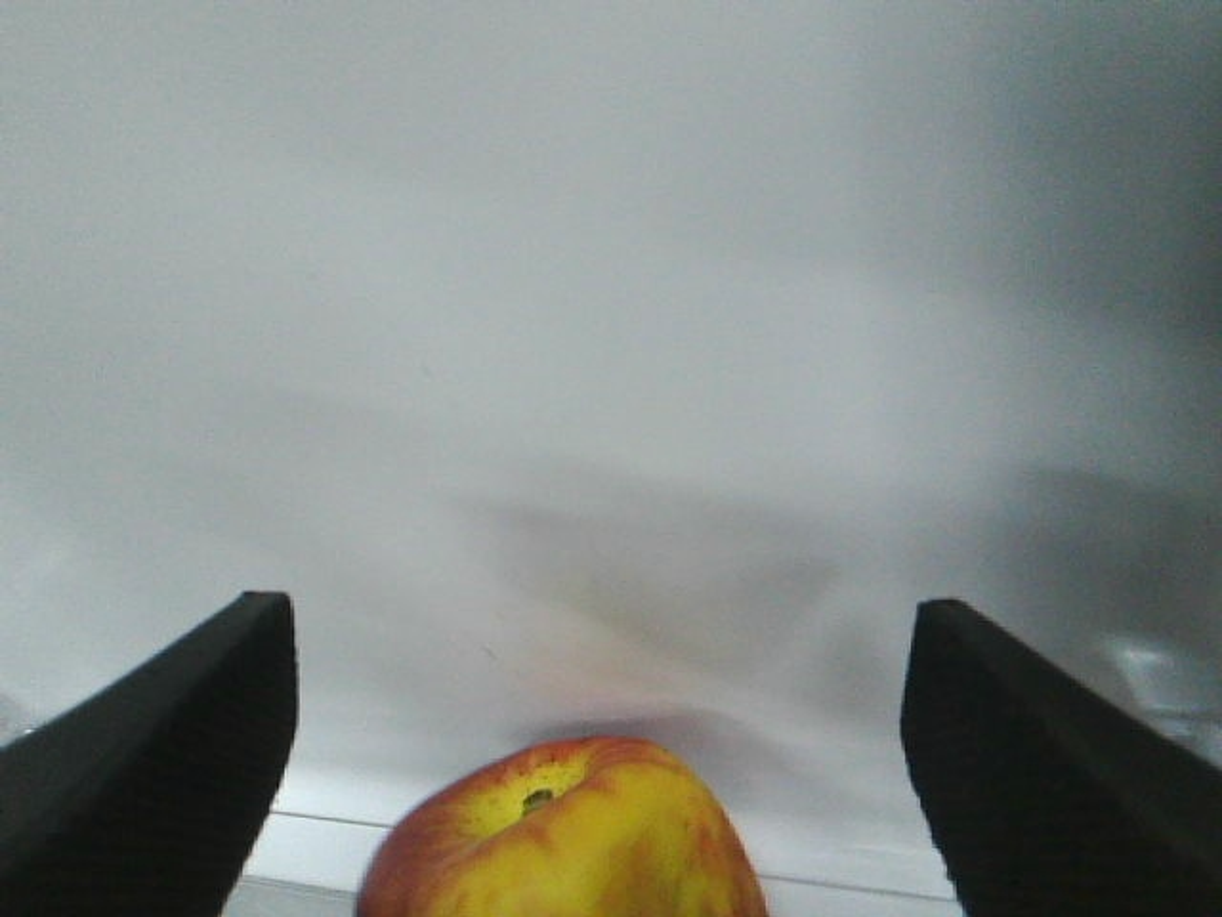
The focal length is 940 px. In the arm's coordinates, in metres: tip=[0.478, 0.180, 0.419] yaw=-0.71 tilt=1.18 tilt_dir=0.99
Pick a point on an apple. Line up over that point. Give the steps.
Apple: pixel (596, 826)
Going straight down, the gripper lands at: (727, 878)
Gap right in the picture ≈ -0.020 m
Gap up in the picture ≈ 0.004 m
Picture right, in the arm's axes = (cos(yaw), sin(yaw)) = (cos(-0.71), sin(-0.71)) = (0.758, -0.652)
Picture up, in the arm's axes = (-sin(yaw), cos(yaw)) = (0.652, 0.758)
Move = gap right × picture right + gap up × picture up = -0.020 × (0.758, -0.652) + 0.004 × (0.652, 0.758) = (-0.013, 0.016) m
Target = tip + move = (0.478, 0.180) + (-0.013, 0.016) = (0.465, 0.196) m
Length of the move = √((-0.013)² + 0.016²) = 0.021 m
Lined up before the move (within 0.02 m)? 0.021 ≥ 0.02, so no
